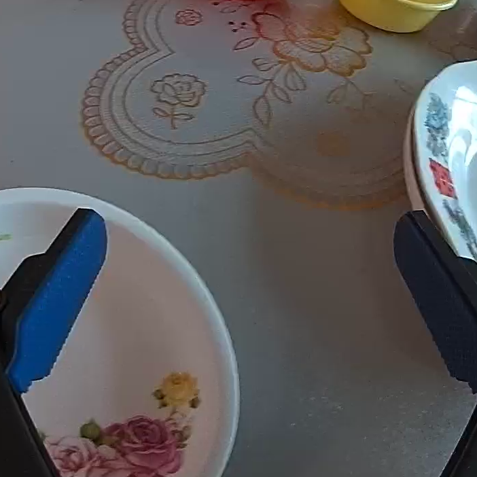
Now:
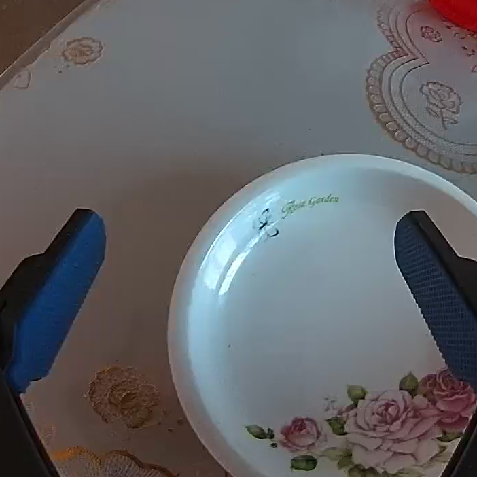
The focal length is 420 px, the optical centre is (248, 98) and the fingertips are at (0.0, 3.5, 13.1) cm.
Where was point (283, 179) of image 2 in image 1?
out of view
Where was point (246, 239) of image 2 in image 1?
out of view
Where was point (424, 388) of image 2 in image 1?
[110, 437]
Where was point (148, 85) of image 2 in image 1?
out of view
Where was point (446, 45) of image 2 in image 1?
[205, 26]
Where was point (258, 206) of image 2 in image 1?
out of view
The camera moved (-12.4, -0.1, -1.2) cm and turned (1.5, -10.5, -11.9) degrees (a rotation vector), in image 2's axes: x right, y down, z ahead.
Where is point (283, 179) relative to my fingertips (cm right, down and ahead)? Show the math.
Match in image 1: out of view, so can't triangulate
Depth by eye ≈ 16.7 cm
Right of the camera = (x - centre x) · depth / focal length = (283 - 248) · 16.7 / 420 = 1.4 cm
Down from the camera = (y - centre y) · depth / focal length = (179 - 98) · 16.7 / 420 = 3.2 cm
Offset = (right, down, depth) - fingertips = (1.4, 3.2, 16.7) - (0.0, 3.5, 13.1) = (1.4, -0.3, 3.6) cm
Between the fingers? no
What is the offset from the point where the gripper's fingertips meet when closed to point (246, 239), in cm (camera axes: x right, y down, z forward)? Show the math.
Match in image 1: out of view, so can't triangulate
Depth by eye ≈ 15.8 cm
Right of the camera ≈ -0.1 cm
Down from the camera ≈ 5.5 cm
Offset = (right, down, depth) - fingertips = (-0.1, 5.5, 15.8) - (0.0, 3.5, 13.1) = (-0.1, 2.0, 2.7) cm
Between the fingers? no
